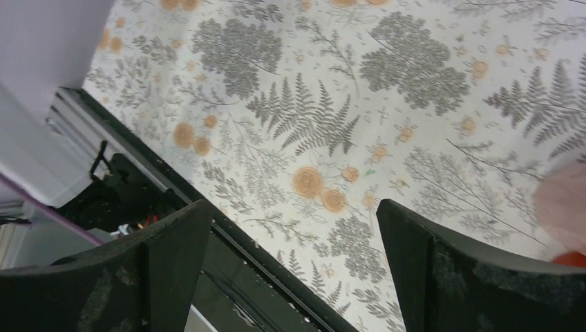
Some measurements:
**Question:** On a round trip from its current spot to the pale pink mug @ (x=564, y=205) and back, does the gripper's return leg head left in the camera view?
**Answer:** yes

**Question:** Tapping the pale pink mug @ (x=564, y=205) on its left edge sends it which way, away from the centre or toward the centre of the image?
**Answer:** away from the centre

